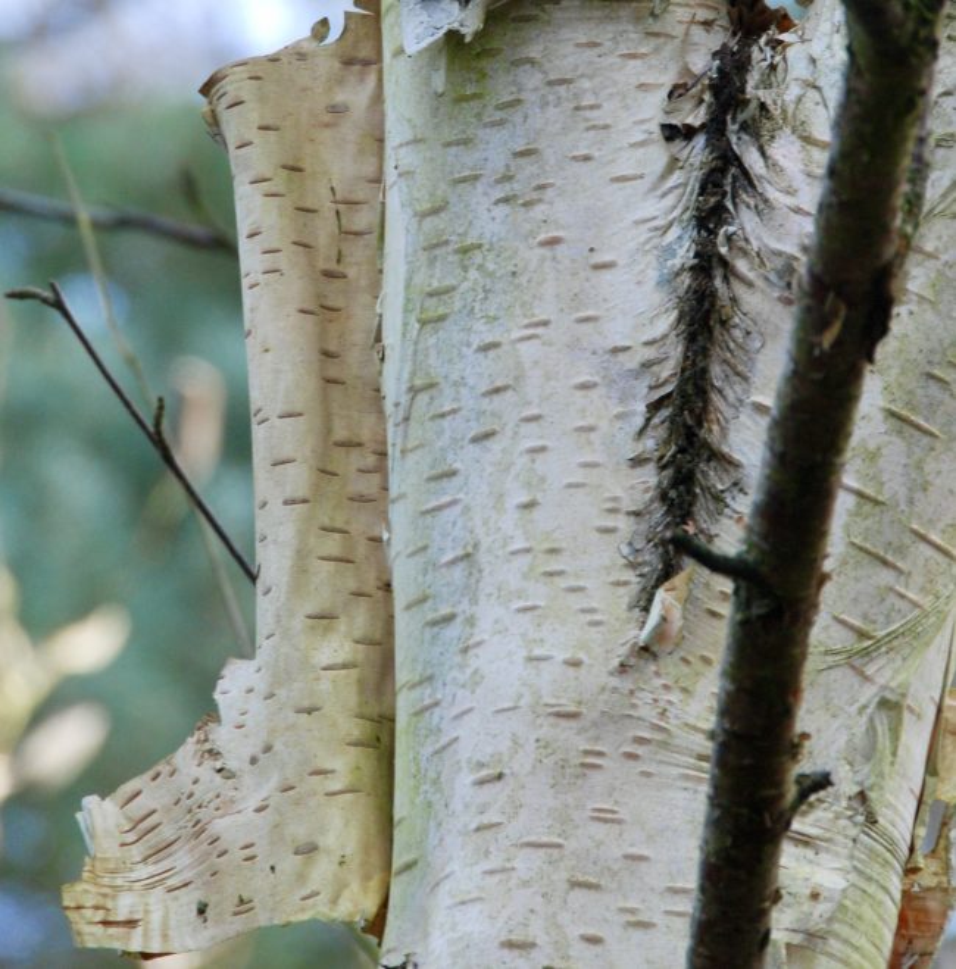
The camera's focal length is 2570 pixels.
The shaggy dark bark ridge located at (702, 340) — how long is it in cm? Leave out the unit.
19.4
Next: overall length of the narrow bark sliver. Answer in cm. Leave out the unit.
33.8
what is distance of the narrow bark sliver to the camera
Answer in cm. Leave out the unit.
96.2
What's the distance from my viewpoint to the shaggy dark bark ridge located at (702, 340) in cm? Leave out the unit.
86.4
